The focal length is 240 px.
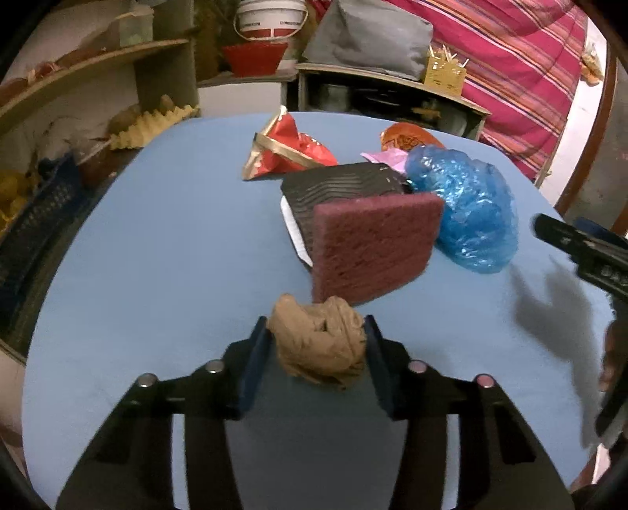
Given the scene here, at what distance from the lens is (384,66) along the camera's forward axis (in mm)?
676

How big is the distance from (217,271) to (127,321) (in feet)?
0.249

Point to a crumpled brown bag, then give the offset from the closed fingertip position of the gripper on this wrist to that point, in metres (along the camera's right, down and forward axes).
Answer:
(320,344), offset (0.002, 0.000, -0.038)

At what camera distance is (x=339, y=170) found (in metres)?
0.155

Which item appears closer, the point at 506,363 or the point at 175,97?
the point at 506,363

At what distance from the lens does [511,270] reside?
17.3cm

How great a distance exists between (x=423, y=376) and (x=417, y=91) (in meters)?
1.099

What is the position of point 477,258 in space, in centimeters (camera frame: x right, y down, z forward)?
(13.0, 0.1, 16.2)

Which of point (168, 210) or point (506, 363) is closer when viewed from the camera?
point (506, 363)

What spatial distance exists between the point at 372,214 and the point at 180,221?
0.160 m

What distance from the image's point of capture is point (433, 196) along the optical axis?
0.132 meters

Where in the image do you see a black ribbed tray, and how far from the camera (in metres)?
[338, 188], 0.140 metres

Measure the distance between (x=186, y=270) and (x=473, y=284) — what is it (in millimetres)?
216

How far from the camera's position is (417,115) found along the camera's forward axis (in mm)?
831

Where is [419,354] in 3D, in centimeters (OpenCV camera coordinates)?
(6.2, 5.7, 12.5)

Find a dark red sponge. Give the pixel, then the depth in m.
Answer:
(373, 247), 0.125 m

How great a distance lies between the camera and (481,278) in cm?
16.5

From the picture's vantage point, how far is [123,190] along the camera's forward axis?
217 mm

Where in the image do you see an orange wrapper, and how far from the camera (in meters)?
[408,134], 0.217 meters

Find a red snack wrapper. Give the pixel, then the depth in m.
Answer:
[291, 151], 0.200 m

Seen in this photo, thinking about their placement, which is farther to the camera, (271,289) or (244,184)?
(244,184)

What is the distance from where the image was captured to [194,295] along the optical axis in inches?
5.56

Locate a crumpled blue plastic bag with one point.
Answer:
(466, 212)
